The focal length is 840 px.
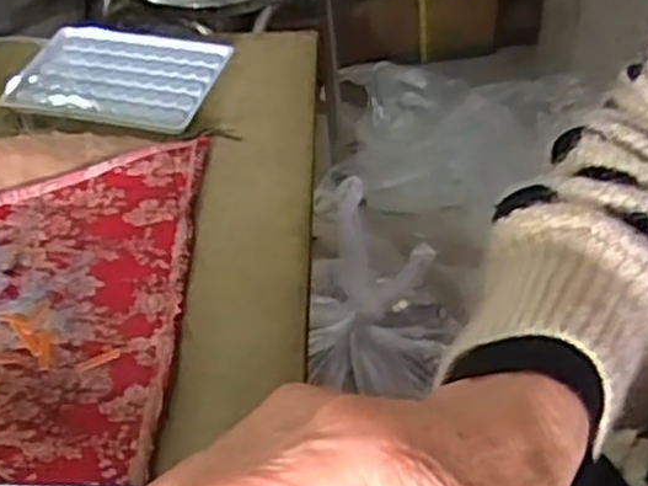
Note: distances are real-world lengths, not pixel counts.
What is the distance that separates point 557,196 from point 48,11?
1516 mm

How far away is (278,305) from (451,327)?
50.6cm

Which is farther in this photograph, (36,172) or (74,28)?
(74,28)

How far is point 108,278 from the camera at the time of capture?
0.42 m

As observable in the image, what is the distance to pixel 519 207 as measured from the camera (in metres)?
0.33

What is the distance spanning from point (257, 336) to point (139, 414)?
73mm

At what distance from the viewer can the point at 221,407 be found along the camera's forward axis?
36.5 cm

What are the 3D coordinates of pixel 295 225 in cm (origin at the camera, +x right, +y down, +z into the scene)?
(-1.6, -0.8, 45.6)

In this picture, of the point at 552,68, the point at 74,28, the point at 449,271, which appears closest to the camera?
the point at 74,28

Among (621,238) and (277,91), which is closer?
(621,238)

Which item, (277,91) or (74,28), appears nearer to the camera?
(277,91)

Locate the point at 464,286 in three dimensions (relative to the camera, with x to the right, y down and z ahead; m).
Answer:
(0.231, 0.075, 1.422)

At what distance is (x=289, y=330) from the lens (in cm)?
40.1

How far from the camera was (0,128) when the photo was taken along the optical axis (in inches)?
20.76

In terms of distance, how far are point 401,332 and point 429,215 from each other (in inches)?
25.08

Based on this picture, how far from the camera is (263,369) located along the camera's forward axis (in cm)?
38.3

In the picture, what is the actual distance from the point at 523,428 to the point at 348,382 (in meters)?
0.56

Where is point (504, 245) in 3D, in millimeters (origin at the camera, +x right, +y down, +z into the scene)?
(69, 2, 332)

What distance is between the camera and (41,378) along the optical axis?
373mm

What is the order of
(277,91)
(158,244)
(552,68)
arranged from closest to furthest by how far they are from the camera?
(158,244) < (277,91) < (552,68)

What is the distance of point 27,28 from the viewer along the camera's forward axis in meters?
1.65

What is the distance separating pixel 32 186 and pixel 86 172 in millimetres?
30

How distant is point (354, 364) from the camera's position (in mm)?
791
